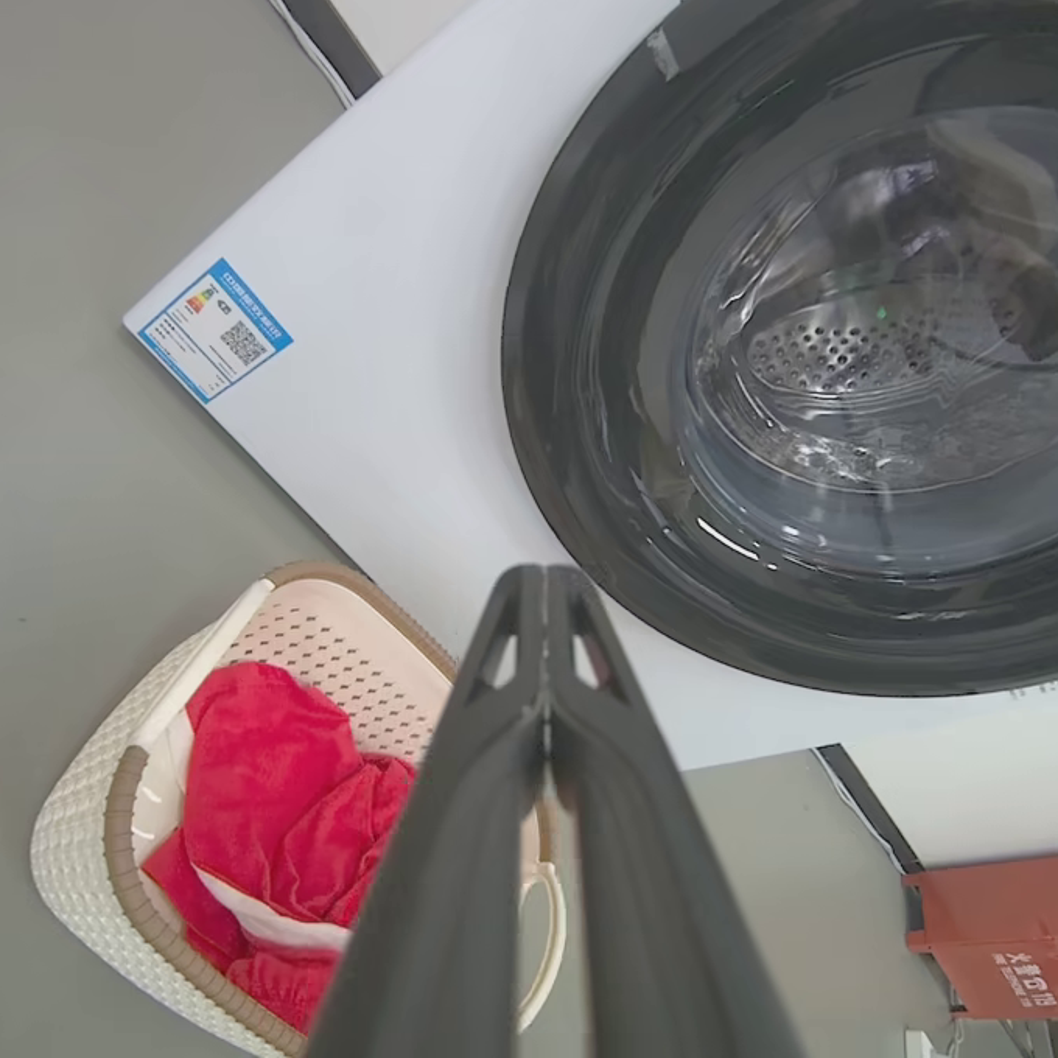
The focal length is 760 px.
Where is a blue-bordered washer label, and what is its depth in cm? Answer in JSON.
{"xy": [215, 336], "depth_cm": 52.6}
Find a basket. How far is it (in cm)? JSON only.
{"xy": [311, 624], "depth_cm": 50.4}
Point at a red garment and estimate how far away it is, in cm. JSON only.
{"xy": [290, 798], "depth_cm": 50.2}
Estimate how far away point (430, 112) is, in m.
0.400
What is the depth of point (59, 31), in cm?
61.2
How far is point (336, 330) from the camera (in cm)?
49.9
